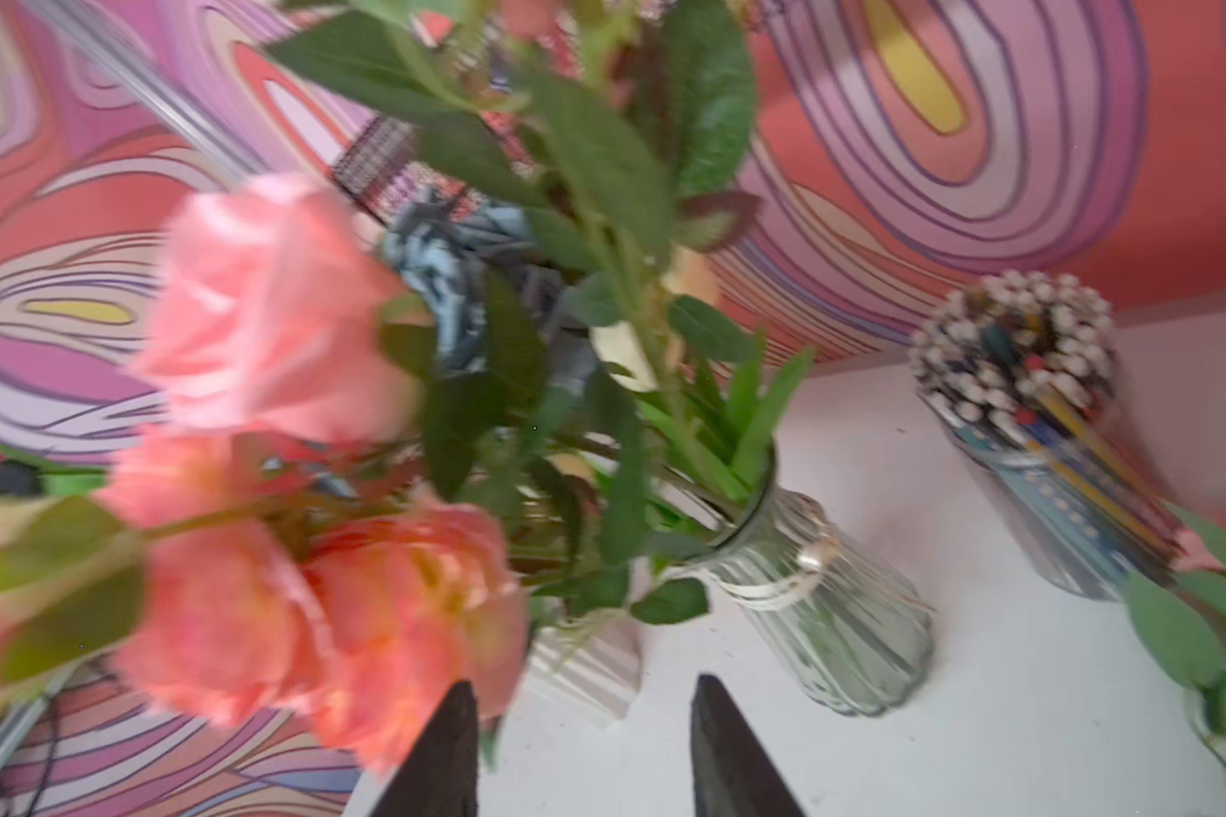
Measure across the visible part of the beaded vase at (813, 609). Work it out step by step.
Physical size ~ 8.3 cm
Opposite edges: (775, 652), (864, 553)
Size in the image = sqrt((864 - 775)**2 + (652 - 553)**2) = 133 px
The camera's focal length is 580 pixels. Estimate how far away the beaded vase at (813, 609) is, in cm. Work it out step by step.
Distance = focal length * physical size / size in the image = 580 * 8.3 / 133 = 36.2 cm
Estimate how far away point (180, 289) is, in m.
0.117
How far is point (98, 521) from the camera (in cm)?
10.6
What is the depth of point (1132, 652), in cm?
33.2
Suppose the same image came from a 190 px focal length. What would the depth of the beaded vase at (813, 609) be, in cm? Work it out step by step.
Distance = focal length * physical size / size in the image = 190 * 8.3 / 133 = 11.9 cm
